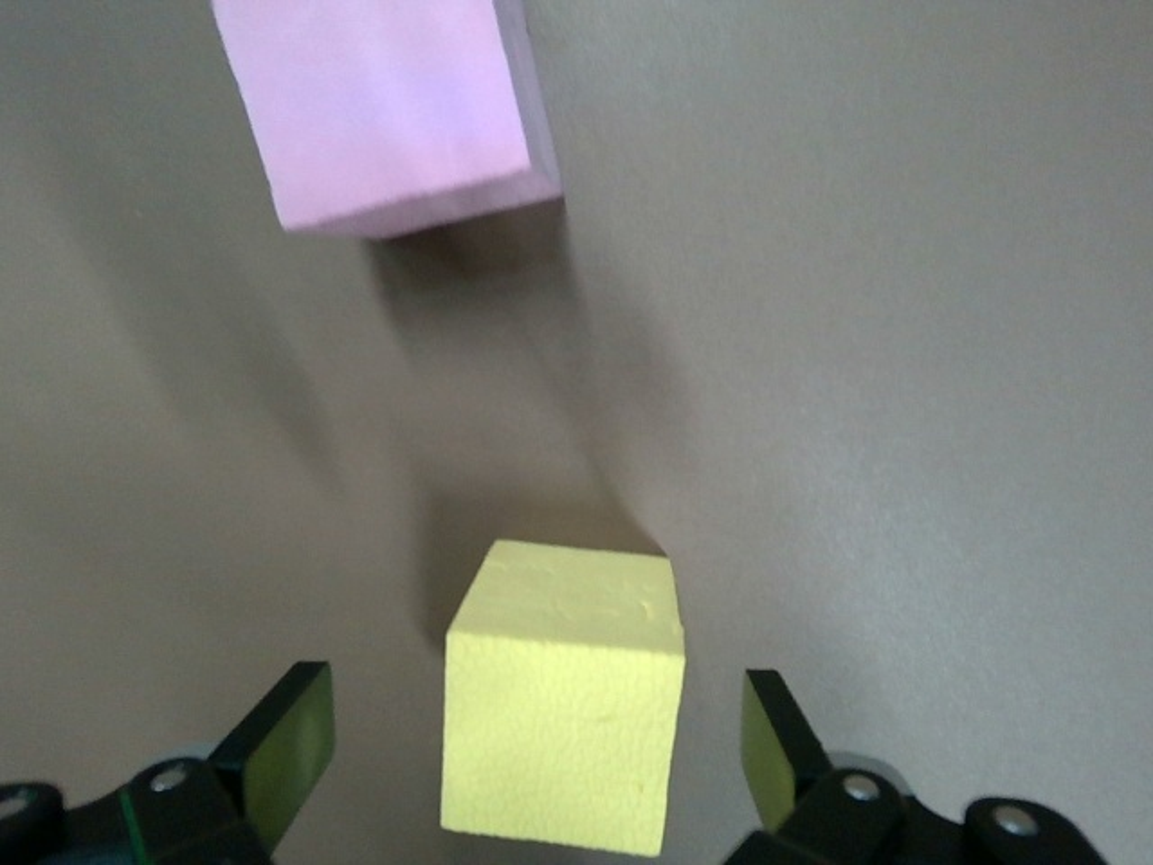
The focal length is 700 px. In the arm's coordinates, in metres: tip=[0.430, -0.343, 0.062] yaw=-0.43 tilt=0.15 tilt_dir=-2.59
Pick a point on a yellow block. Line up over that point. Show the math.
Yellow block: pixel (562, 694)
Where the gripper would land: (543, 684)
Error right in the picture ≈ 0.004 m
Error up in the picture ≈ -0.002 m
Picture right, in the arm's axes = (cos(yaw), sin(yaw)) = (cos(-0.43), sin(-0.43)) = (0.909, -0.417)
Picture up, in the arm's axes = (-sin(yaw), cos(yaw)) = (0.417, 0.909)
Move = error right · picture right + error up · picture up = 0.004 · (0.909, -0.417) + (-0.002) · (0.417, 0.909) = (0.003, -0.003) m
New position = tip + move = (0.430, -0.343) + (0.003, -0.003) = (0.433, -0.346) m
Distance to move = √(0.003² + (-0.003)²) = 0.004 m
Lined up to begin with (within 0.02 m)? 0.004 < 0.02, so yes
